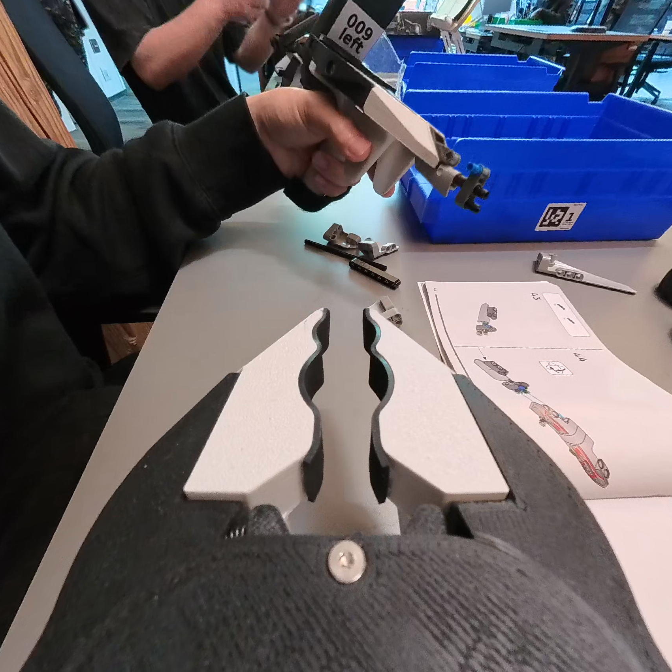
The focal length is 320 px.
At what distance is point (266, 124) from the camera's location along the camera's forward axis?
26.7 cm

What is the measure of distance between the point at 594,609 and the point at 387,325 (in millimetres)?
86

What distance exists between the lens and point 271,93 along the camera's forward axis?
0.259 meters

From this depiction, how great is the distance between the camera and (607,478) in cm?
15.6

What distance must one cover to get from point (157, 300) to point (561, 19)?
4.677 meters

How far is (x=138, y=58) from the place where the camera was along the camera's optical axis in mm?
681

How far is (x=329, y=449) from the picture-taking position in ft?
0.599

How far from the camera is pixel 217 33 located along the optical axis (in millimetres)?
670

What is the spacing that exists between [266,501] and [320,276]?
0.252 meters

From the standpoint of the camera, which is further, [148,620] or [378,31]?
[378,31]

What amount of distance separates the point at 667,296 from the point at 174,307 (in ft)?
1.410

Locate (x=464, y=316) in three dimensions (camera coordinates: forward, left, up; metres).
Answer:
(0.261, -0.106, 0.016)

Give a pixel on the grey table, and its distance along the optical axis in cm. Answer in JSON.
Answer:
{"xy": [254, 288], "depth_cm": 28.7}

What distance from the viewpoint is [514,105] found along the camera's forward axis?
16.49 inches

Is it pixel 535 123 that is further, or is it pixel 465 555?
pixel 535 123

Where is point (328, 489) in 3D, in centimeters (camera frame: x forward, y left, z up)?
(16.7, 0.4, -8.2)

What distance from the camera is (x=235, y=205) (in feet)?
0.999

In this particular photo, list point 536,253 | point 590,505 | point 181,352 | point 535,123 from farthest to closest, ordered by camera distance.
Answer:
point 535,123 > point 536,253 > point 181,352 > point 590,505
